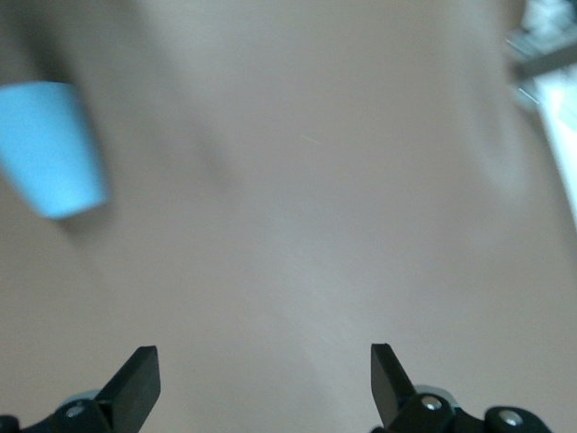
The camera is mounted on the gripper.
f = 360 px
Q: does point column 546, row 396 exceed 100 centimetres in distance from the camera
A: No
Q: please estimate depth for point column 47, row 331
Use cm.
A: 36.9
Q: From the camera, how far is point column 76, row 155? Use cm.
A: 33.0
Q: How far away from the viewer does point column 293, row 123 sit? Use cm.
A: 38.3
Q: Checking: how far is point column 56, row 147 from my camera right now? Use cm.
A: 31.8
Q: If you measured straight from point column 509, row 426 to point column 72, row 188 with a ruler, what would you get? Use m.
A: 0.356
